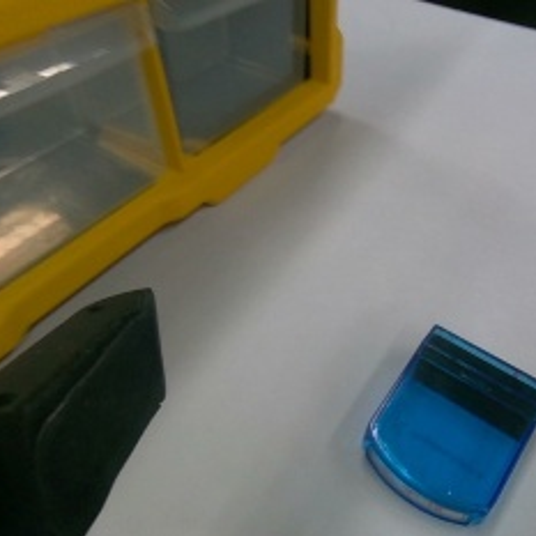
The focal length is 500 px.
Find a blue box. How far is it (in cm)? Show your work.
Pixel: (458, 422)
Edges: (411, 502), (492, 354)
Apparent size = √((492 − 411)² + (502 − 354)²) = 169 px
Real size ≈ 6.1 cm
Distance = focal length × real size ÷ apparent size = 500 × 6.1 ÷ 169 = 18.0 cm
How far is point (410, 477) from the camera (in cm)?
16.3
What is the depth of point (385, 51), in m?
0.410
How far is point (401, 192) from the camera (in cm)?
28.7
